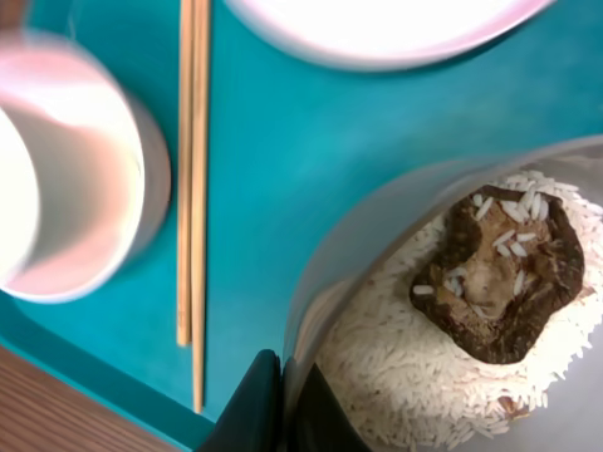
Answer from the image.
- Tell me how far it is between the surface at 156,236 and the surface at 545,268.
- About 18.2 cm, straight-line.
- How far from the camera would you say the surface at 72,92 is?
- Depth: 17.9 cm.
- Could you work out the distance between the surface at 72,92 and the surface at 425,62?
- Somewhere around 16.1 cm.
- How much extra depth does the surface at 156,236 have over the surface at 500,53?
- The surface at 156,236 is farther by 3.7 cm.
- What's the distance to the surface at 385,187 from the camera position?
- Looks like 19.3 cm.
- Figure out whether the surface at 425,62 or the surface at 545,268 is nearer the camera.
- The surface at 545,268 is closer to the camera.
